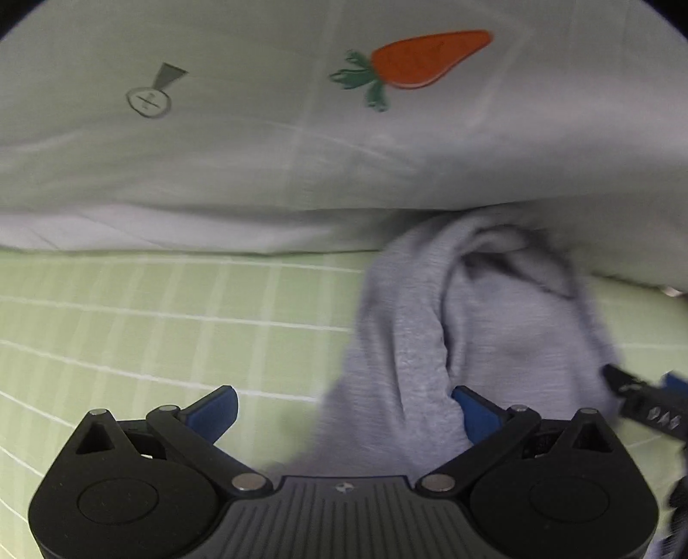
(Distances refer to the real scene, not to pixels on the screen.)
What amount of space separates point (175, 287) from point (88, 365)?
0.092 meters

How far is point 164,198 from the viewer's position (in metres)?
0.193

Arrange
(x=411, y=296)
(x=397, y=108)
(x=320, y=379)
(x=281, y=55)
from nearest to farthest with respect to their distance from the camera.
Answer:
(x=281, y=55)
(x=397, y=108)
(x=411, y=296)
(x=320, y=379)

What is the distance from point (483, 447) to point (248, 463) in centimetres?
13.4

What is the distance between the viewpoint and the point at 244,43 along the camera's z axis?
0.099m

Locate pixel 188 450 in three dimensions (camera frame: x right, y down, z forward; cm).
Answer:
(-3.9, 3.7, 6.7)

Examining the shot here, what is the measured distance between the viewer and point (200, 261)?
0.736ft

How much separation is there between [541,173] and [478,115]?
0.053 metres

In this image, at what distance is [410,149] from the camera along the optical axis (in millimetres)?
145

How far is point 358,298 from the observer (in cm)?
21.5

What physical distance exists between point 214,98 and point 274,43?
0.045m

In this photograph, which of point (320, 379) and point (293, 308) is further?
point (293, 308)

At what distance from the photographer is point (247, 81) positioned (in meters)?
0.119

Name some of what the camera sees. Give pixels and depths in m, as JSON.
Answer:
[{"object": "green grid-patterned sheet", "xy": [150, 326], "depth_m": 0.194}, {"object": "orange carrot", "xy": [423, 57], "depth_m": 0.102}, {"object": "pale hanging cloth", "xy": [280, 164], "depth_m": 0.165}]

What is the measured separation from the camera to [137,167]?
168mm

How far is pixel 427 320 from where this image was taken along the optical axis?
15.5cm

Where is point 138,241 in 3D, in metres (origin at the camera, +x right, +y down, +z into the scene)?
(-0.166, -0.052, 0.218)

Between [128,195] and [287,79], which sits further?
[128,195]
